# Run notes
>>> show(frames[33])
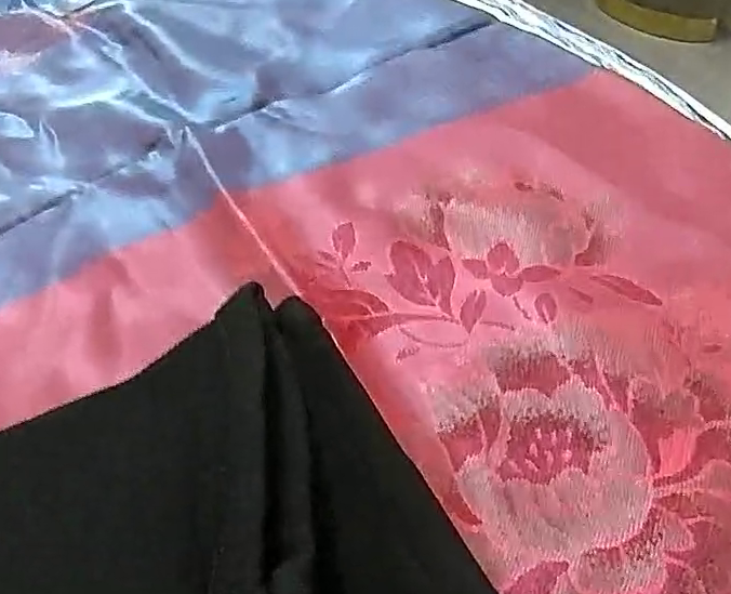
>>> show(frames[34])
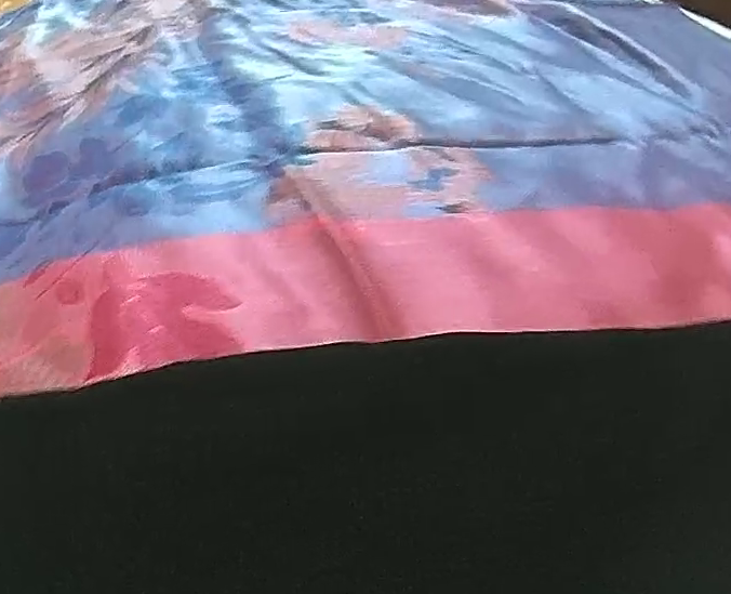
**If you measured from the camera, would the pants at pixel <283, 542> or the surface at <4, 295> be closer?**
pants at pixel <283, 542>

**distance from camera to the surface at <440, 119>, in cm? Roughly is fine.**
29

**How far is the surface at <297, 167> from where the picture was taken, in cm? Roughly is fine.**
26

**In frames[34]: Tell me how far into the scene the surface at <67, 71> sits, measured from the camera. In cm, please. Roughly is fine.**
41

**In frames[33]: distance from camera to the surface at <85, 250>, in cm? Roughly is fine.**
26

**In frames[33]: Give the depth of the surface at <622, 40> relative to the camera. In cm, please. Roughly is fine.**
131

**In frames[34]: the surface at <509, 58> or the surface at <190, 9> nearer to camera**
surface at <509, 58>

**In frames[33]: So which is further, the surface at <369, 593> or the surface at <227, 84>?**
surface at <227, 84>

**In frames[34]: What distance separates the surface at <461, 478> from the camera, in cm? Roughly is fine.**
14

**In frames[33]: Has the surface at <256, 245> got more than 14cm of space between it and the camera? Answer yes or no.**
yes

